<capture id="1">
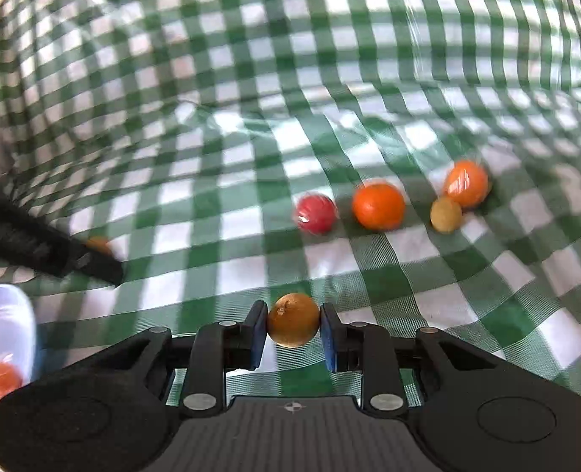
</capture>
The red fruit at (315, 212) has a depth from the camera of 221 mm.
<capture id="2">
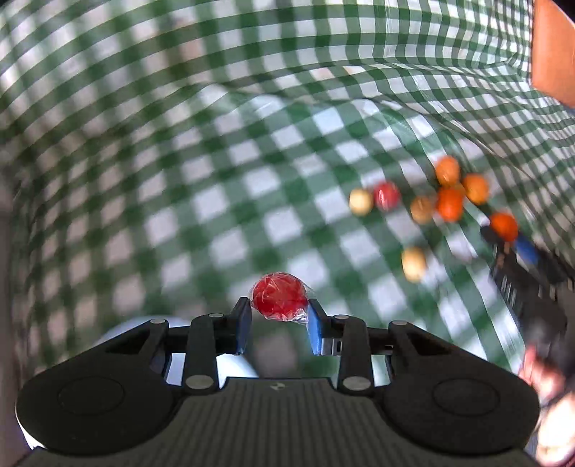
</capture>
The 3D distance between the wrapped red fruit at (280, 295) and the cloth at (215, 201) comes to 183 mm.
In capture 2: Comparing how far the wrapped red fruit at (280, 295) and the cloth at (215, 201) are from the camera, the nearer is the wrapped red fruit.
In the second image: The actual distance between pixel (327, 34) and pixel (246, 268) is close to 403 mm.
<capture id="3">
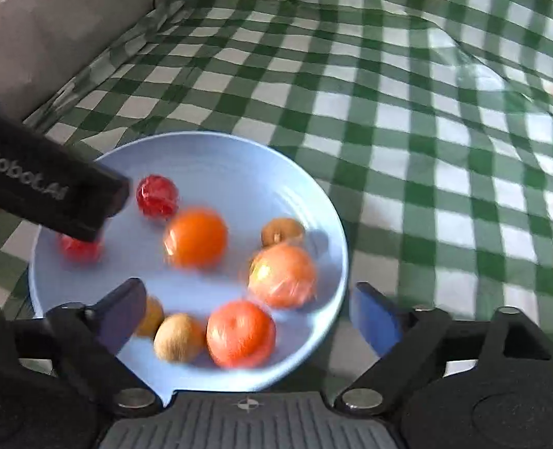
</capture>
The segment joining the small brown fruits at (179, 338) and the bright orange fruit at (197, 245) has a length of 59 mm.
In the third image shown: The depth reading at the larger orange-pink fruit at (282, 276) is 212 mm.
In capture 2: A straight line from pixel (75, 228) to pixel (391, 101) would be 489 mm long.
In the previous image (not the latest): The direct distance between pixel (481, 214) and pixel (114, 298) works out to 441 mm.
